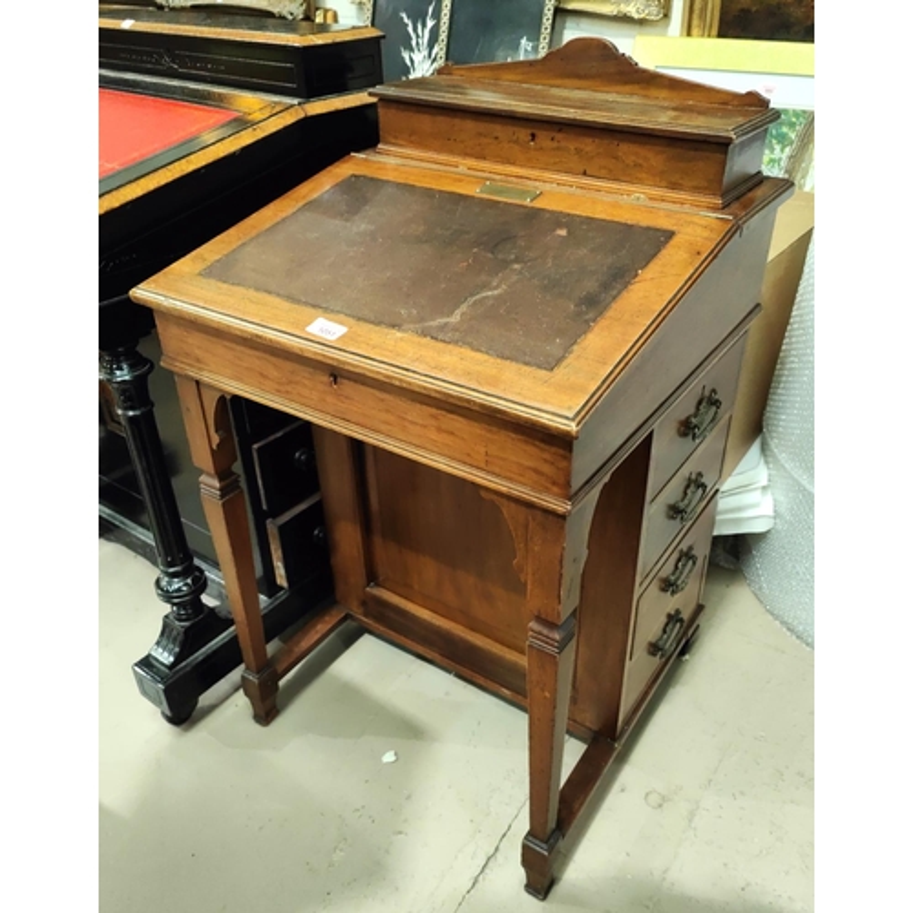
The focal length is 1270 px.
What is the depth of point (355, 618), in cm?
201.1
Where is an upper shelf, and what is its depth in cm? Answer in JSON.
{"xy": [587, 123], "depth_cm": 147.1}
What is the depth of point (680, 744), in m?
1.82
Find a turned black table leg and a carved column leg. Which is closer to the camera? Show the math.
Turned black table leg: pixel (165, 535), depth ≈ 178.4 cm
Carved column leg: pixel (550, 672), depth ≈ 140.9 cm
Compare the depths: 140.9 < 178.4
Closer to the camera: carved column leg
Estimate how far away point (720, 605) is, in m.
2.09
